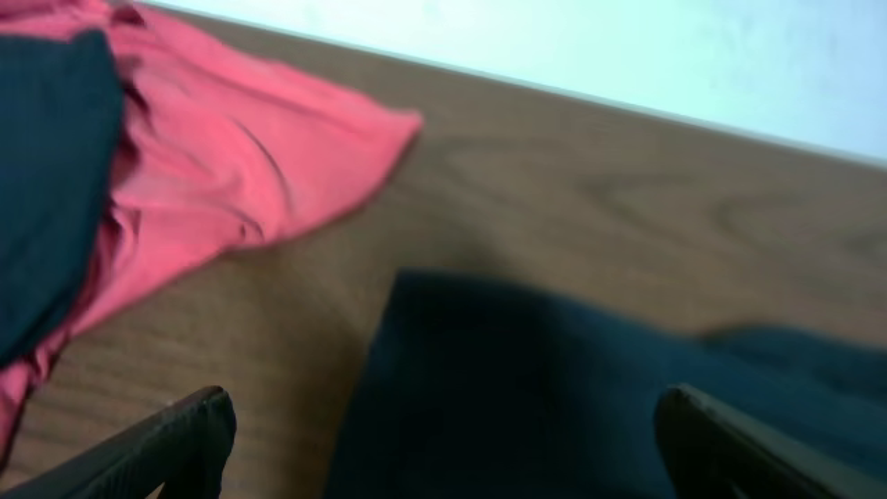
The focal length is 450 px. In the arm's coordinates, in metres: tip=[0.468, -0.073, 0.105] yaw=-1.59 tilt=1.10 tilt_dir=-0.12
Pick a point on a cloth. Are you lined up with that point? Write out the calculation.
Cloth: at (259, 147)
Going straight down, the gripper lands at: (394, 489)
Gap right in the image ≈ -0.093 m
Gap up in the image ≈ 0.176 m
Image right, in the arm's axes = (cos(yaw), sin(yaw)) = (cos(-1.59), sin(-1.59)) = (-0.019, -1.000)
Image up, in the arm's axes = (-sin(yaw), cos(yaw)) = (1.000, -0.019)
Move = gap right · image right + gap up · image up = -0.093 · (-0.019, -1.000) + 0.176 · (1.000, -0.019) = (0.178, 0.090) m
New position = tip + move = (0.468, -0.073) + (0.178, 0.090) = (0.646, 0.017) m
Distance to move = √(0.178² + 0.090²) = 0.199 m
Lined up (within 0.02 m)? 0.199 ≥ 0.02, so no
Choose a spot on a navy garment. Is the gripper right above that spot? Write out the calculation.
Navy garment: at (60, 88)
Going straight down, the gripper lands at: (394, 489)
Gap right in the image ≈ -0.199 m
Gap up in the image ≈ 0.185 m
Image right, in the arm's axes = (cos(yaw), sin(yaw)) = (cos(-1.59), sin(-1.59)) = (-0.019, -1.000)
Image up, in the arm's axes = (-sin(yaw), cos(yaw)) = (1.000, -0.019)
Move = gap right · image right + gap up · image up = -0.199 · (-0.019, -1.000) + 0.185 · (1.000, -0.019) = (0.189, 0.195) m
New position = tip + move = (0.468, -0.073) + (0.189, 0.195) = (0.657, 0.122) m
Distance to move = √(0.189² + 0.195²) = 0.272 m
Lined up (within 0.02 m)? 0.272 ≥ 0.02, so no
